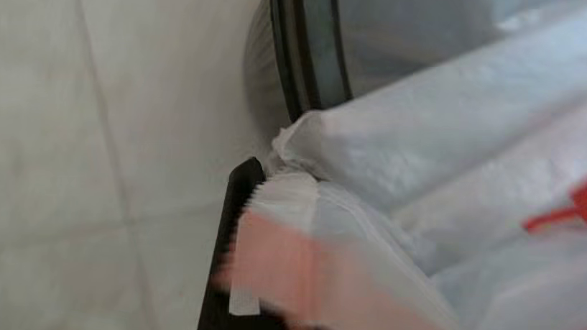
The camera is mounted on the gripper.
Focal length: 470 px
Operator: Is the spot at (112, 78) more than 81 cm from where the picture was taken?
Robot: No.
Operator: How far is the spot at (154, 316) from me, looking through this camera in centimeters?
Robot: Approx. 39.6 cm.
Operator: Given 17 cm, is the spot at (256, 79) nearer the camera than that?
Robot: No.
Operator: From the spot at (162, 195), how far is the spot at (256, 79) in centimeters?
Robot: Approx. 12.4 cm.
